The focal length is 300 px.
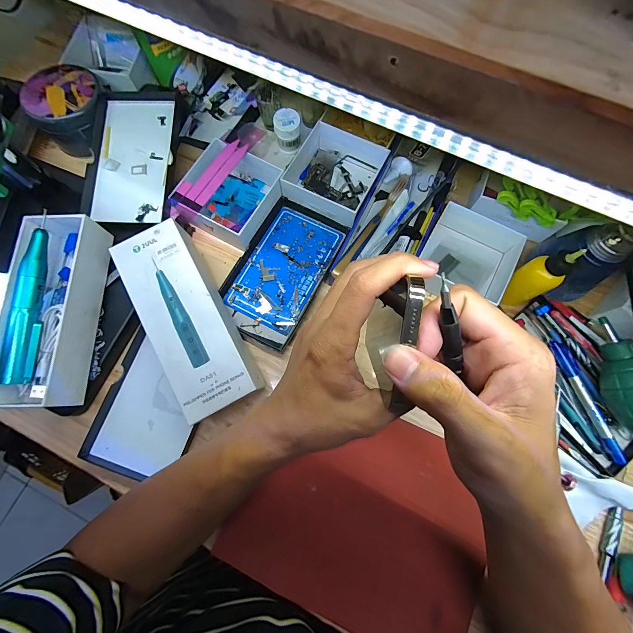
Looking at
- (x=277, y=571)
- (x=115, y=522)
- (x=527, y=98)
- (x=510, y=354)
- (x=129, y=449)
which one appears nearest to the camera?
(x=527, y=98)

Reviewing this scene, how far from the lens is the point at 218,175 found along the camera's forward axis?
0.36 m

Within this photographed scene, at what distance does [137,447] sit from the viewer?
33.2 centimetres

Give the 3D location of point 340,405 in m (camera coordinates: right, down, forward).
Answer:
(0.014, 0.053, 0.180)

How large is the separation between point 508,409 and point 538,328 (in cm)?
27.1

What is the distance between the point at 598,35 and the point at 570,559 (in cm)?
21.4

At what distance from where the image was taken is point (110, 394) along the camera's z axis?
333 millimetres

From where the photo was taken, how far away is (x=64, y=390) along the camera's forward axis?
0.962 ft

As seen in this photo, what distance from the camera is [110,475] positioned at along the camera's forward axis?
12.76 inches

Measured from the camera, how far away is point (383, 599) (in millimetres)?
287

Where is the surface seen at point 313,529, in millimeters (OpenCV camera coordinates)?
(-3, 213, 301)

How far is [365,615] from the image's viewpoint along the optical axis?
285 millimetres

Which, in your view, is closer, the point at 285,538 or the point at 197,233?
the point at 285,538

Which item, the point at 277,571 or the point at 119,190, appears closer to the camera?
the point at 277,571

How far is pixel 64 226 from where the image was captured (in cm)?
34.7

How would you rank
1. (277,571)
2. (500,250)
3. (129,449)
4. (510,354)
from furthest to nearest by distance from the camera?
(500,250), (129,449), (277,571), (510,354)

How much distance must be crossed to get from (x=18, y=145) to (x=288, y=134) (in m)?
0.34

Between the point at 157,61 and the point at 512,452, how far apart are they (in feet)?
1.88

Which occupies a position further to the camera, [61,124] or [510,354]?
[61,124]

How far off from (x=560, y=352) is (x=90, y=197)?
1.906 feet

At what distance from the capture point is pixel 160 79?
1.394ft

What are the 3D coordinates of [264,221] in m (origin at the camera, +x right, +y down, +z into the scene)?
(-0.066, -0.120, 0.381)

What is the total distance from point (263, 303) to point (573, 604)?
0.33m
